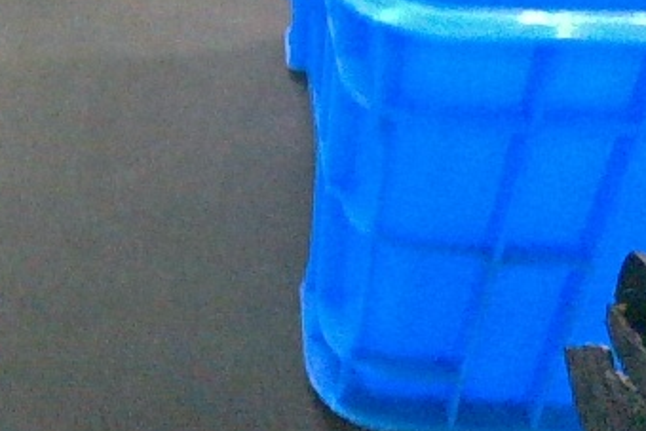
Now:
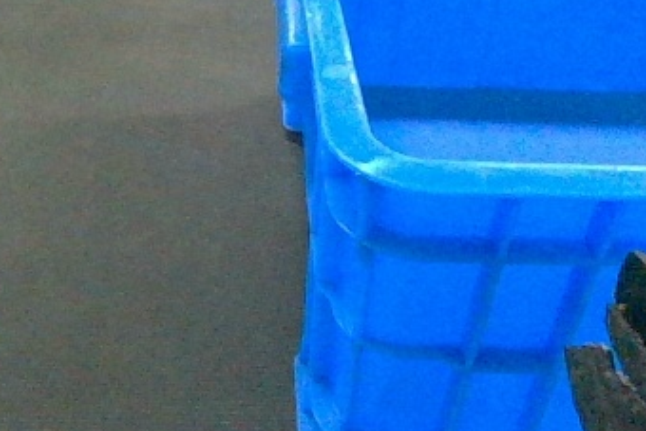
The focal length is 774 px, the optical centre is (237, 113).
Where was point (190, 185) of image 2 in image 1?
[189, 122]
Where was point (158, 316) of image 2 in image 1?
[154, 246]
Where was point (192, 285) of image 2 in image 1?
[191, 217]
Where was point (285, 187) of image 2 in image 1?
[289, 124]
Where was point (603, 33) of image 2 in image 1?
out of view
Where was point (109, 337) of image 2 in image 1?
[101, 266]
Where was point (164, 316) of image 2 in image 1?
[160, 246]
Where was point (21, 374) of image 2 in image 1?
[7, 302]
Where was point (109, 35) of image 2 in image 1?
out of view
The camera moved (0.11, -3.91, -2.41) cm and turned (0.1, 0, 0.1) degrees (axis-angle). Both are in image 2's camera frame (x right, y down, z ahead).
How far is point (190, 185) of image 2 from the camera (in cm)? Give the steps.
Same point in image 1: (189, 122)
Lens distortion: small
Corrected for the turn = (189, 122) rotated by (-0.1, 0, -0.1) degrees = (189, 123)
Disparity in y = 123 − 185 = -62 px
Pixels from centre = 123 − 113 = 10 px
Depth = (focal length × move down − pixels from centre × move ahead) / disparity = (774 × (-3.91) − 10 × (-2.41)) / (-62) = (-3026.34 − (-24.1)) / (-62) = -3002.24 / (-62) = 48.4 cm
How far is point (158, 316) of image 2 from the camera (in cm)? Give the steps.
Same point in image 1: (154, 246)
Lens distortion: small
Corrected for the turn = (154, 246) rotated by (-0.1, 0, -0.1) degrees = (154, 248)
Disparity in y = 248 − 316 = -68 px
Pixels from centre = 248 − 113 = 135 px
Depth = (focal length × move down − pixels from centre × move ahead) / disparity = (774 × (-3.91) − 135 × (-2.41)) / (-68) = (-3026.34 − (-325.35)) / (-68) = -2700.99 / (-68) = 39.7 cm
